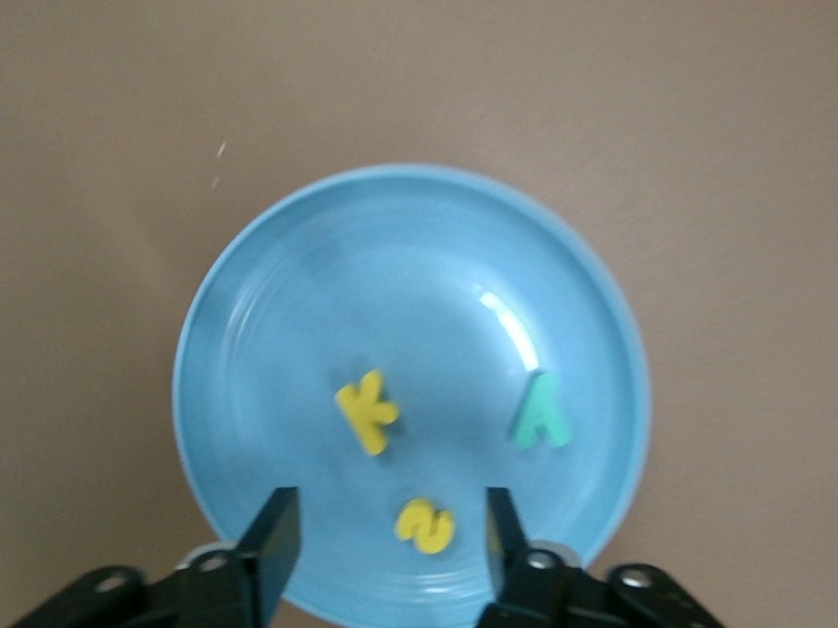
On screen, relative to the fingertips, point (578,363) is higher.
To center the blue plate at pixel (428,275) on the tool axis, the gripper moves 1.3 cm right and 7.6 cm up.
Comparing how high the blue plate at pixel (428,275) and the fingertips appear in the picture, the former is higher.
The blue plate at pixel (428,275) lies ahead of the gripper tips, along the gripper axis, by 6.9 cm.
